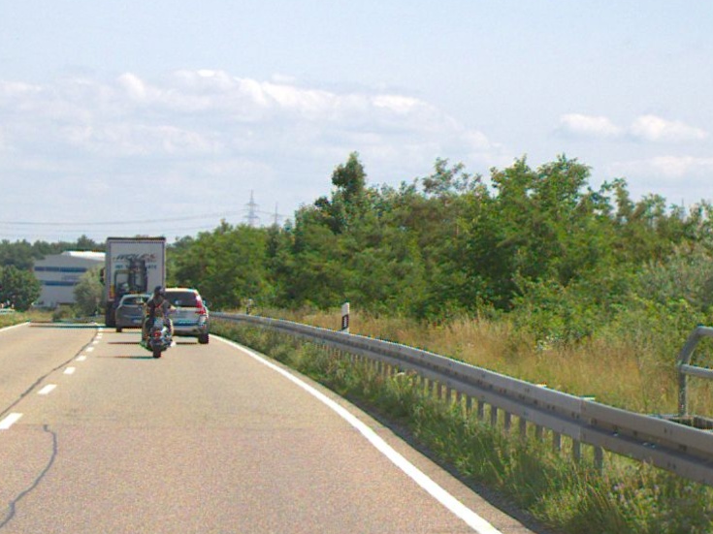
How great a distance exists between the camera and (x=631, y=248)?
255 feet

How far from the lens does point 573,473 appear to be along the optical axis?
24.2m

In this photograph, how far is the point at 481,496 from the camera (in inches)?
989

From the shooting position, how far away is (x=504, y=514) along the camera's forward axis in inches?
912

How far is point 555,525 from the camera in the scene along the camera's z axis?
21.6 metres

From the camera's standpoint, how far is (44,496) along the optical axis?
24.2 metres

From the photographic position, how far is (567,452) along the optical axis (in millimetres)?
26789

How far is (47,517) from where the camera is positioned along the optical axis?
72.0ft

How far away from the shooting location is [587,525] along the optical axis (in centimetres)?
2009
